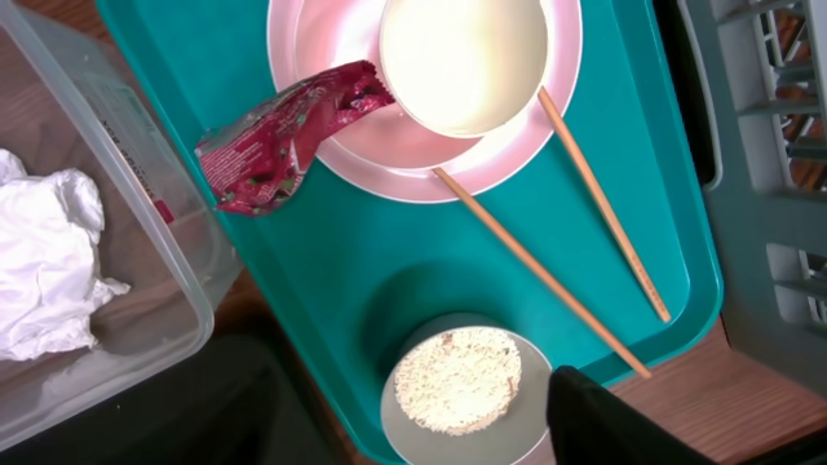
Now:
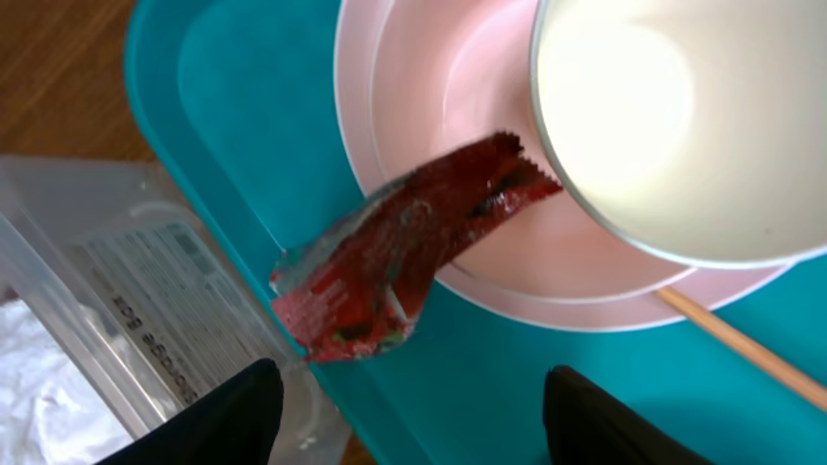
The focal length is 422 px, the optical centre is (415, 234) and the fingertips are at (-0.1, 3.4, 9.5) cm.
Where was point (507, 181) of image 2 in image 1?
[366, 90]
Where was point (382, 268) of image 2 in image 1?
[290, 132]
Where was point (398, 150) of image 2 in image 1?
[309, 60]
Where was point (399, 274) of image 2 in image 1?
[300, 138]
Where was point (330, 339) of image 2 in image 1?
[244, 183]
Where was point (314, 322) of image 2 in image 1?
[233, 172]
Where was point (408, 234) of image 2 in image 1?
[310, 107]
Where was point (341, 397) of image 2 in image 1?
[239, 239]
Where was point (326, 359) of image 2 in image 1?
[232, 209]
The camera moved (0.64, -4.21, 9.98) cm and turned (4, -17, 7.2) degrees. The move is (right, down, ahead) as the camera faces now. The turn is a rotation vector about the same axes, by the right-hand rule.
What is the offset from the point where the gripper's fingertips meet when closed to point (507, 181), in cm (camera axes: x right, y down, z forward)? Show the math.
Match in image 1: (366, 90)
Lens distortion: small
With the camera's turn undone = (366, 90) rotated by (-4, 17, -7.2) degrees = (476, 121)
Disparity in y = 121 - 181 = -60 px
Pixels from centre = 121 - 234 = -113 px
Depth = (focal length * move down - pixels from centre * move ahead) / disparity = (422 * (-4.21) - (-113) * 9.98) / (-60) = (-1776.62 - (-1127.74)) / (-60) = -648.88 / (-60) = 10.8 cm
Right of the camera = (x - centre x) * depth / focal length = (507 - 415) * 10.8 / 422 = 2.4 cm
Down from the camera = (y - centre y) * depth / focal length = (181 - 234) * 10.8 / 422 = -1.4 cm
Offset = (right, down, depth) - fingertips = (2.4, -1.4, 10.8) - (-0.1, 3.4, 9.5) = (2.5, -4.8, 1.3) cm
Would the fingertips close on that exact spot? no
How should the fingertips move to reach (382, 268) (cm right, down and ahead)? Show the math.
Match in image 1: (290, 132)
Lens distortion: small
With the camera's turn undone = (290, 132) rotated by (-4, 17, -7.2) degrees = (410, 174)
Disparity in y = 174 - 268 = -94 px
Pixels from centre = 174 - 234 = -60 px
Depth = (focal length * move down - pixels from centre * move ahead) / disparity = (422 * (-4.21) - (-60) * 9.98) / (-94) = (-1776.62 - (-598.8)) / (-94) = -1177.82 / (-94) = 12.5 cm
Right of the camera = (x - centre x) * depth / focal length = (382 - 415) * 12.5 / 422 = -1.0 cm
Down from the camera = (y - centre y) * depth / focal length = (268 - 234) * 12.5 / 422 = 1.0 cm
Offset = (right, down, depth) - fingertips = (-1.0, 1.0, 12.5) - (-0.1, 3.4, 9.5) = (-0.9, -2.4, 3.0) cm
Would the fingertips close on that exact spot? no
